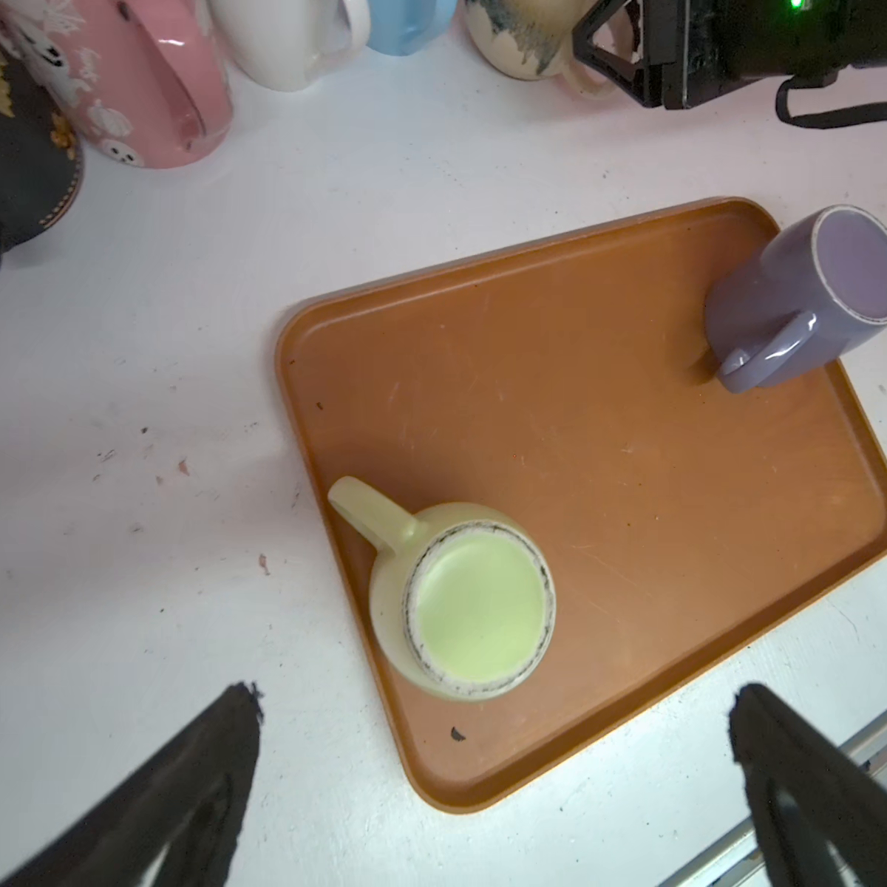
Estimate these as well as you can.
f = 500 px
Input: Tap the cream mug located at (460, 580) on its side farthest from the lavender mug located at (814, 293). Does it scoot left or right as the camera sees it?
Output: right
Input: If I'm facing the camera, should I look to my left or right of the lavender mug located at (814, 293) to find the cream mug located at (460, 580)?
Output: right
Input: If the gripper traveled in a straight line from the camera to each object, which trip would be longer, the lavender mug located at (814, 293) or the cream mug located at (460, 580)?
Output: the lavender mug
